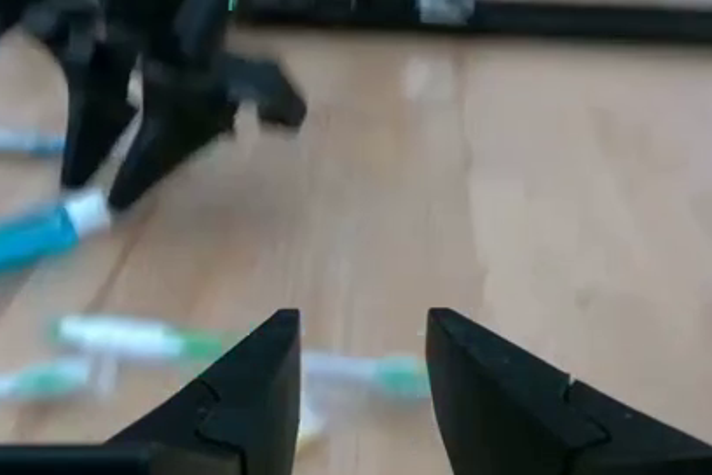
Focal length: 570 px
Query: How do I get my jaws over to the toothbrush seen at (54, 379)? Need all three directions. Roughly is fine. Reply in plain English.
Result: Go 116 mm to the left, 83 mm down and 100 mm forward.
